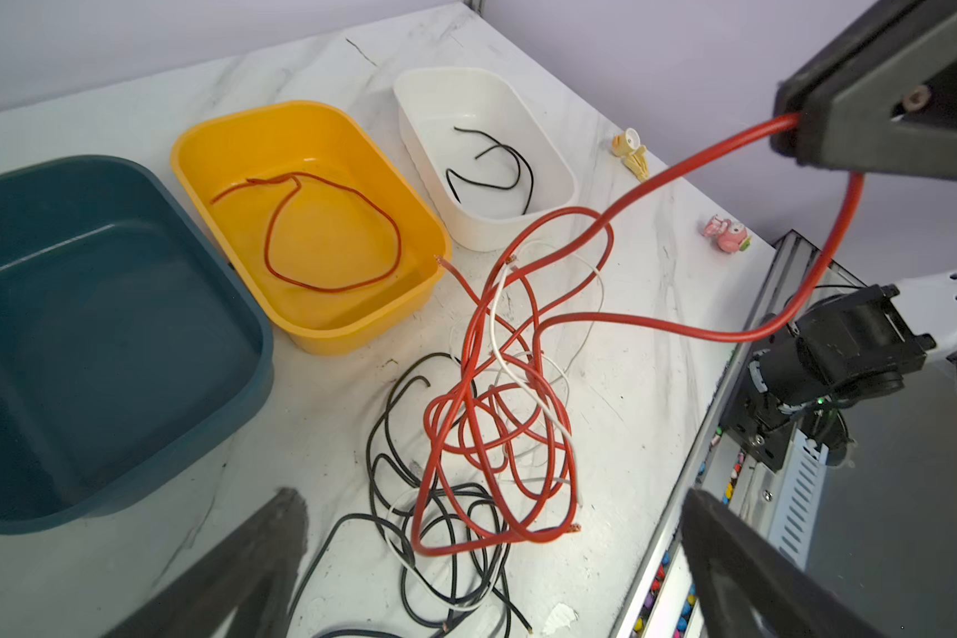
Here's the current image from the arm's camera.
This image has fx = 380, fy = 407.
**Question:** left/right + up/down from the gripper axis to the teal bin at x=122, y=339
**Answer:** The sideways and vertical offset from the gripper's axis to the teal bin at x=122, y=339 is 29.3 cm to the left and 7.2 cm down.

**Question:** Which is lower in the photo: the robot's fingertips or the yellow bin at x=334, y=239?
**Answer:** In the photo, the robot's fingertips appear lower than the yellow bin at x=334, y=239.

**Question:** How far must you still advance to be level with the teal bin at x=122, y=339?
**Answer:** Looks like 19.4 cm.

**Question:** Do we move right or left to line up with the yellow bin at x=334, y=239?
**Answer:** Left, that's it.

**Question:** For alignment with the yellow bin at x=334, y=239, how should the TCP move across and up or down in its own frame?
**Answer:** Move 16.5 cm to the left and 3.7 cm down.

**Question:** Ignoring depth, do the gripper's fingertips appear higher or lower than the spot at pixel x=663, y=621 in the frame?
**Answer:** In the frame, the gripper's fingertips appear higher than the spot at pixel x=663, y=621.

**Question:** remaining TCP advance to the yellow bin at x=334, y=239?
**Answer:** Around 31.7 cm to go.

